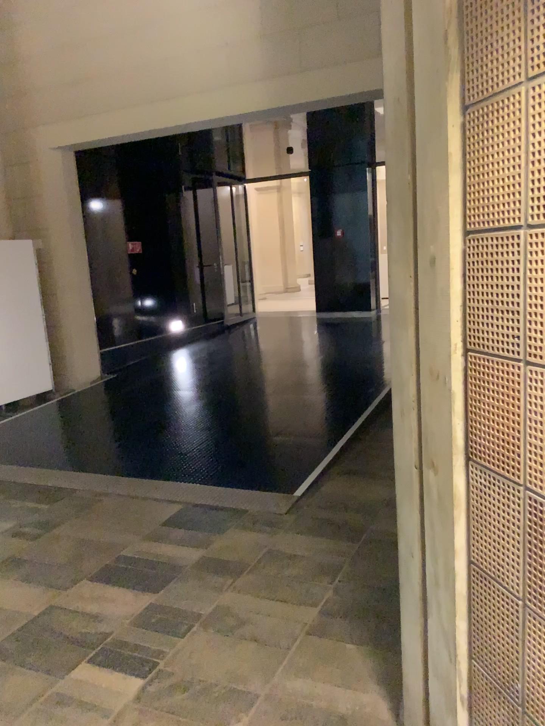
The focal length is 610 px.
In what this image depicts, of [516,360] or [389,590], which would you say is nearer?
[516,360]

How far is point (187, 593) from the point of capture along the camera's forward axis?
2.86 meters

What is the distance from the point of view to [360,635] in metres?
2.46

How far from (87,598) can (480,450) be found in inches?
88.3

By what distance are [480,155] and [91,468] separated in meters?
4.34

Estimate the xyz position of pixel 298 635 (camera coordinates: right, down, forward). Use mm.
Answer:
(100, 1127, 2486)

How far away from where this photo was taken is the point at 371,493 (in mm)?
3926

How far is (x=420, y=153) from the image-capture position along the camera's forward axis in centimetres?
139

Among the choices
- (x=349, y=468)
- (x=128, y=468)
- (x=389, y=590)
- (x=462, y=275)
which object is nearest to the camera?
(x=462, y=275)

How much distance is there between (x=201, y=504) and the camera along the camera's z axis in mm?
3896

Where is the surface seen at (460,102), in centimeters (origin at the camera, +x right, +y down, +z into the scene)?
(39, -54, 126)

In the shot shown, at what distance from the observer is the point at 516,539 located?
1.23 metres

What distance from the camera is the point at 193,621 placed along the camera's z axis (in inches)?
104

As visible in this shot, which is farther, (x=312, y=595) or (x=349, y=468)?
(x=349, y=468)

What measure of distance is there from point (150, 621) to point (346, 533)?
1.21 metres

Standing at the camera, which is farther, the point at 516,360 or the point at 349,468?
the point at 349,468

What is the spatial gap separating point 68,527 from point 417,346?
290cm

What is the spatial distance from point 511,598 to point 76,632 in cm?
201

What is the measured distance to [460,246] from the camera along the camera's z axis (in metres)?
1.31

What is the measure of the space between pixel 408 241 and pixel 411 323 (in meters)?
0.21

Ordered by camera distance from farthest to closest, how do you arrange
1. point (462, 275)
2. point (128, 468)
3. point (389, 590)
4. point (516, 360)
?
point (128, 468)
point (389, 590)
point (462, 275)
point (516, 360)

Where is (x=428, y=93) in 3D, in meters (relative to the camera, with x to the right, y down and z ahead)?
(0.34, -0.59, 1.34)

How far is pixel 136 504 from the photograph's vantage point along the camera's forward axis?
3.97 metres
